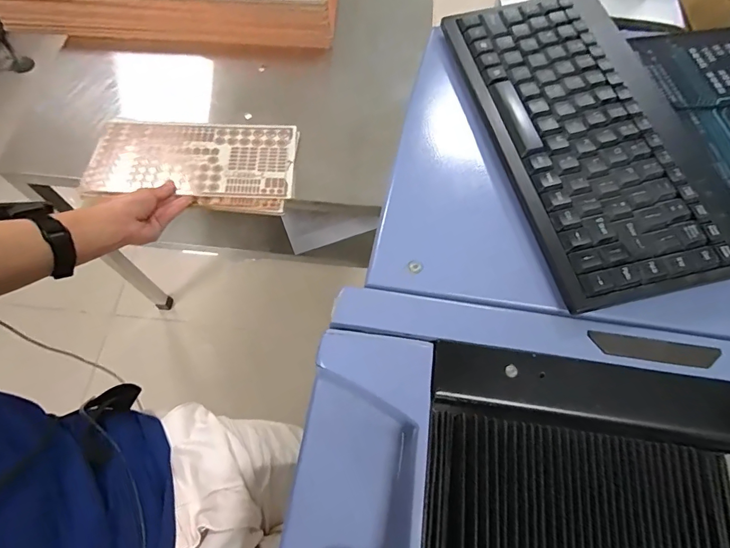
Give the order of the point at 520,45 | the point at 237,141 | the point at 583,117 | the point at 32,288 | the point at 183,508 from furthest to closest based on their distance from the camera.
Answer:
the point at 32,288 > the point at 237,141 > the point at 183,508 > the point at 520,45 > the point at 583,117

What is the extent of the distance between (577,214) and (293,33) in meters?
0.693

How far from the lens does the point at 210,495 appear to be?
1.360 ft

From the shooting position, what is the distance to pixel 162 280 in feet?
4.098

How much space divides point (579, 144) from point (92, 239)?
0.518 meters

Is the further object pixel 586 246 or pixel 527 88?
pixel 527 88

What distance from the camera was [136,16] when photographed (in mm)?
761

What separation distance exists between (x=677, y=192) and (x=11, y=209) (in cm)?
62.9

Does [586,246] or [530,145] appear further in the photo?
[530,145]

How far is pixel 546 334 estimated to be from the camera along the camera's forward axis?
28.4 centimetres

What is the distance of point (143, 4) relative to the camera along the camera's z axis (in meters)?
0.745

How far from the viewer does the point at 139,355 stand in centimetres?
120.7

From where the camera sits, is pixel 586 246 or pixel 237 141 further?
pixel 237 141

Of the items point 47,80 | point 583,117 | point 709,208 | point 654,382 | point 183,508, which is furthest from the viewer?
point 47,80

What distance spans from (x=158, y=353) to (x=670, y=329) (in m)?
1.261

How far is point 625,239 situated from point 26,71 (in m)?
2.175

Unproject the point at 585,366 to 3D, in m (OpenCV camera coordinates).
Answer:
(0.145, 0.061, 0.276)

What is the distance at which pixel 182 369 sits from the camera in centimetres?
122.0

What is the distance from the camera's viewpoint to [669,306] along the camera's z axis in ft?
0.964

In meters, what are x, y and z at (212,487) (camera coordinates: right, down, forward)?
(-0.155, 0.217, 0.413)

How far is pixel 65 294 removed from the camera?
1.144 meters

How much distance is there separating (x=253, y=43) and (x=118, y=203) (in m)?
0.451

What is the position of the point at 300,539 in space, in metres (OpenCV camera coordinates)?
(-0.042, 0.172, 0.264)
